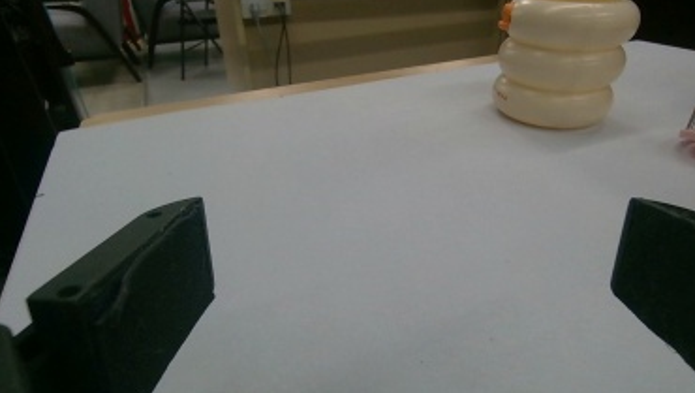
| Euclidean distance the surface at (549, 119) to the surface at (286, 273) (cm) | 26.2 |
| distance from camera to the surface at (252, 29) (cm) | 150.1 |
| measured depth of the surface at (549, 119) (cm) | 33.8 |
| the surface at (286, 273) depth (cm) | 21.0 |
| sensor-to-surface at (211, 363) distance (cm) | 16.6 |
| the surface at (160, 4) vs the surface at (40, 273) nearer | surface at (40, 273) |
| real distance the surface at (252, 29) to the surface at (40, 273) (cm) | 144.6 |
